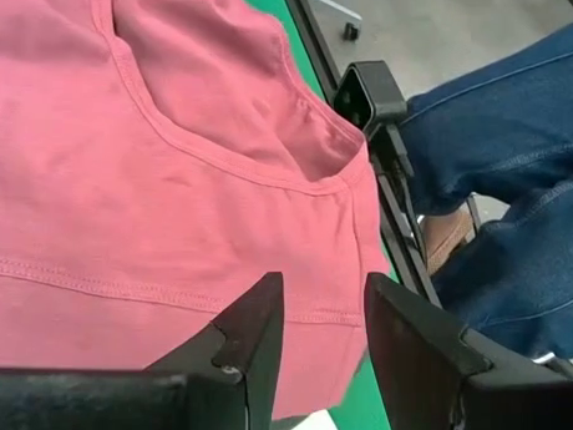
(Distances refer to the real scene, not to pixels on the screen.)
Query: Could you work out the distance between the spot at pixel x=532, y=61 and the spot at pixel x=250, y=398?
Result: 61.5 centimetres
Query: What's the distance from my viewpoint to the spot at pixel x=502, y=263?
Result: 46.6 centimetres
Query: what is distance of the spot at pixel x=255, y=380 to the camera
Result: 6.5 centimetres
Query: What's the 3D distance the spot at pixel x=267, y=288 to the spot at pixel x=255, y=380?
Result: 3.0 centimetres
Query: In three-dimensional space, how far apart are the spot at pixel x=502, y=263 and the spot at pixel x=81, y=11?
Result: 46.9 centimetres
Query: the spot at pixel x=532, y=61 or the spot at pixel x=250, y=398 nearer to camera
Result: The spot at pixel x=250, y=398
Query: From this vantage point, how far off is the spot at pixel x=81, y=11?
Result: 22.1 centimetres
